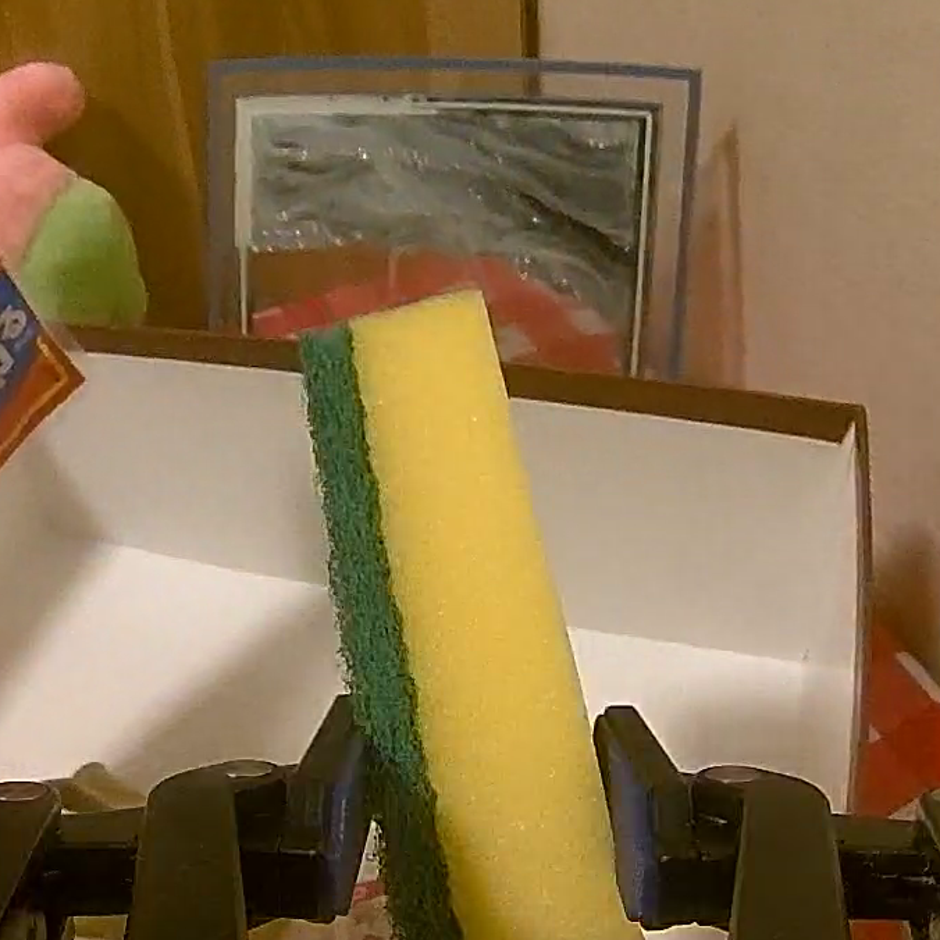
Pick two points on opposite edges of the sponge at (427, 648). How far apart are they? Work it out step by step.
Actual span ≈ 2.8 cm
Edge pixels: (348, 668), (560, 617)
Span in pixels = √((560 − 348)² + (668 − 617)²) = 218 px
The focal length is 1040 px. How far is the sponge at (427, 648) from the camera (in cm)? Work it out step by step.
Distance = focal length × actual span / span in pixels = 1040 × 2.8 / 218 = 13.4 cm
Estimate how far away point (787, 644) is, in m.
0.364
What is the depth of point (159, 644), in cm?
39.8
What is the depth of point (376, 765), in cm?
12.5
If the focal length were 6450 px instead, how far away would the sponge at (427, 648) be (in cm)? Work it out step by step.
Distance = focal length × actual span / span in pixels = 6450 × 2.8 / 218 = 82.8 cm
